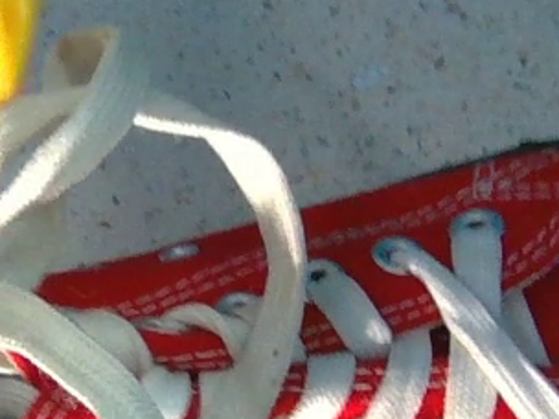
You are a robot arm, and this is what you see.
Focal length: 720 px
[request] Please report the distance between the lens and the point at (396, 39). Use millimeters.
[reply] Around 214 millimeters
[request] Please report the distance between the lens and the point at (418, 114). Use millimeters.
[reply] Around 201 millimeters
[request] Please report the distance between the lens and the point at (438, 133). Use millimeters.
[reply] Around 198 millimeters
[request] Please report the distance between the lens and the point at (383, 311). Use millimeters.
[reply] Around 128 millimeters
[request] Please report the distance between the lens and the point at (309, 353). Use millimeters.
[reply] Around 123 millimeters
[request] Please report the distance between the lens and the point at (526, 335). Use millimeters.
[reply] Around 131 millimeters
